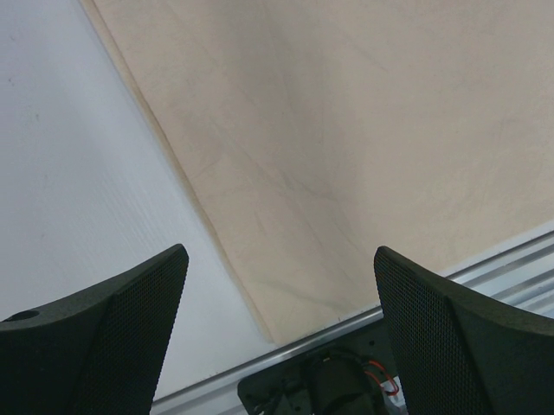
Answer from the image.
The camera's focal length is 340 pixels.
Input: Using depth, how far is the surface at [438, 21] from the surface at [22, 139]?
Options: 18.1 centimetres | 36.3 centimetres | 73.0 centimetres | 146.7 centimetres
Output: 36.3 centimetres
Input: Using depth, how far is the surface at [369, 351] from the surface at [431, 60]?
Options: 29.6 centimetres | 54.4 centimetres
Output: 29.6 centimetres
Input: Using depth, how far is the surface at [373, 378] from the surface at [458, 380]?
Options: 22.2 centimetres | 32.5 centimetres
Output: 32.5 centimetres
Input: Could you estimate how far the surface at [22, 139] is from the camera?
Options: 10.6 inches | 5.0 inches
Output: 10.6 inches
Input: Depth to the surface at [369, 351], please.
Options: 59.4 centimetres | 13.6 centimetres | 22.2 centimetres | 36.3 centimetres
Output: 36.3 centimetres
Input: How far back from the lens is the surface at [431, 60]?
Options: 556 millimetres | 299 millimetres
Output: 299 millimetres
